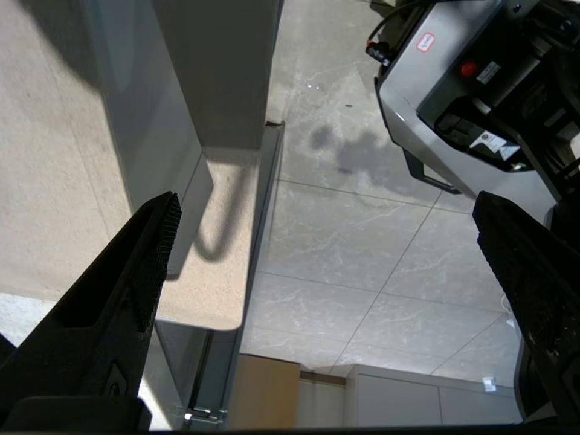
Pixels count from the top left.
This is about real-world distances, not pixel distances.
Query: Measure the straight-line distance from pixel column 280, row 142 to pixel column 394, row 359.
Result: Looks like 67.6 inches.
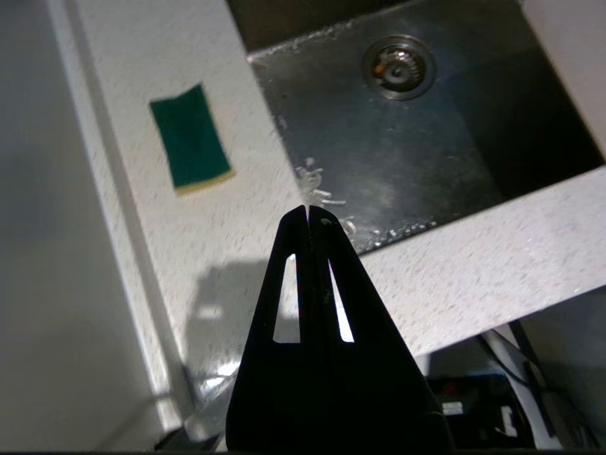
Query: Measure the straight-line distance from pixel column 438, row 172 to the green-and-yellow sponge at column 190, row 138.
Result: Looks like 15.6 inches.
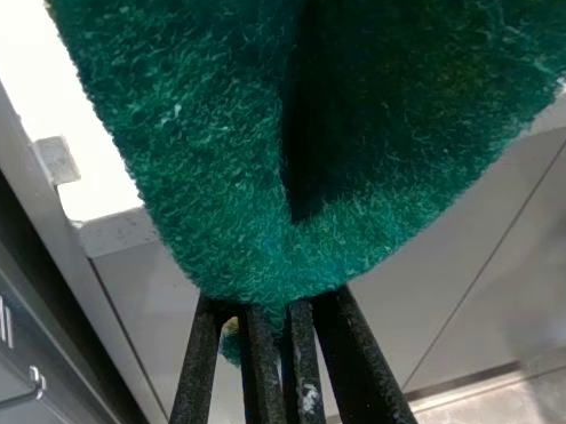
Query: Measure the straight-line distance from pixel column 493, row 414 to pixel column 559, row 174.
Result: Looks like 25.7 inches.
